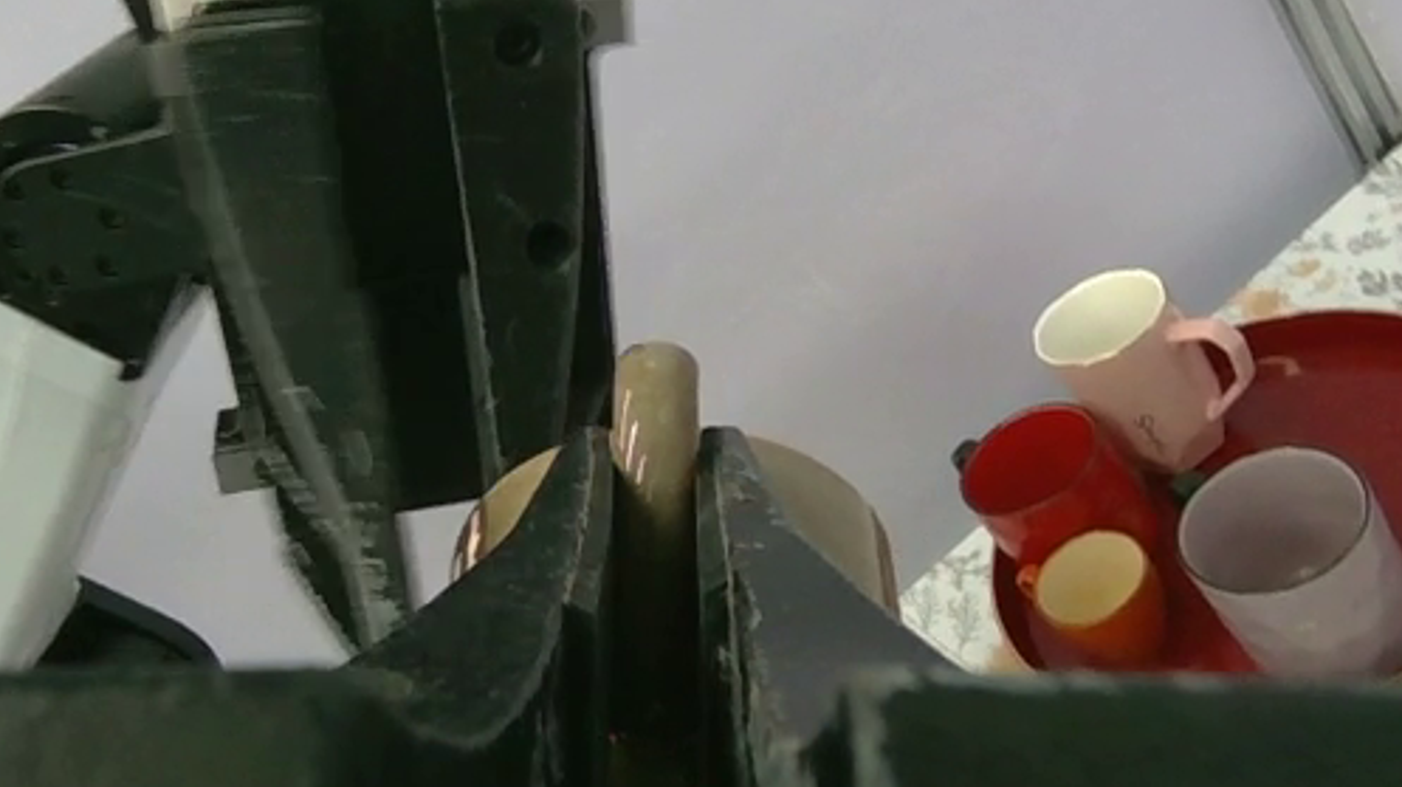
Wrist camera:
The red tray at pixel (1380, 387) has a depth from the camera of 69.8 cm.
The pale pink mug at pixel (1124, 342) and the red tray at pixel (1380, 387) are 14.8 cm apart.
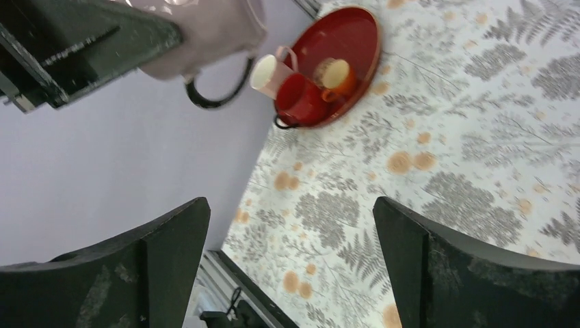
The orange cup at pixel (337, 75) has a depth from the camera of 56.9 cm.
The red plate at pixel (343, 35) and the mug at pixel (271, 73) are 19.8 cm apart.
